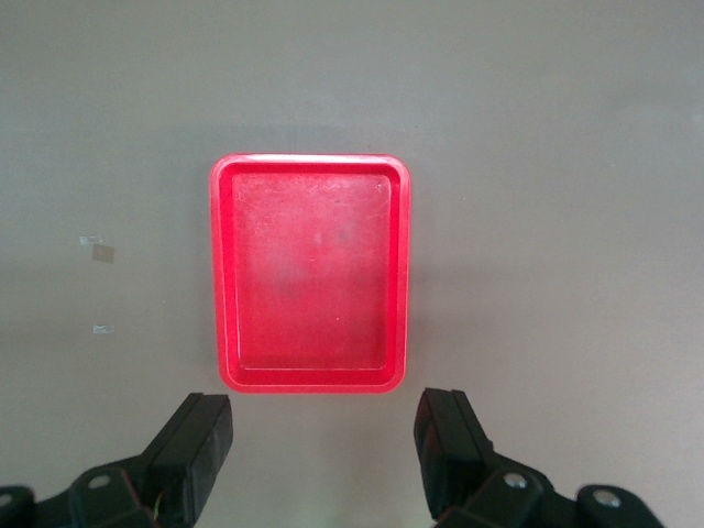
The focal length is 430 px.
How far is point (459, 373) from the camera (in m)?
0.639
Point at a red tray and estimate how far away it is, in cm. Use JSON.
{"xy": [311, 228], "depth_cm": 59.5}
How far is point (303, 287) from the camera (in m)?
0.611
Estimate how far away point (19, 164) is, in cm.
57.7
